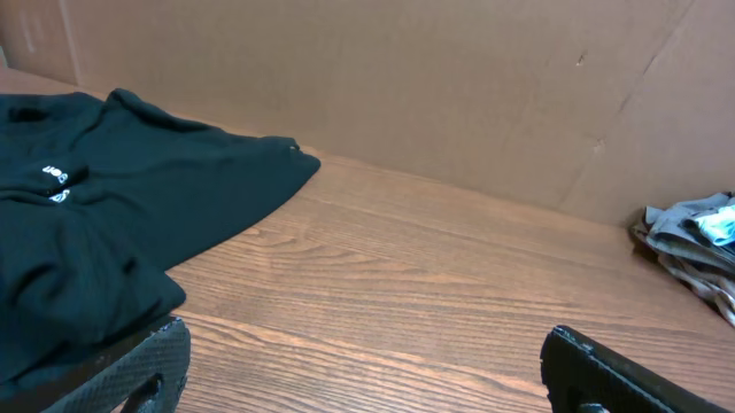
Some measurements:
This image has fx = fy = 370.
**If the end effector travels 6 inches straight along where it's pointed, does it stop short of the dark cloth located at 133,185? Reply YES or NO.**
YES.

**Does the dark cloth located at 133,185 appear on the left or right relative to the tool tip? Tell me briefly.**
Left for the dark cloth located at 133,185.

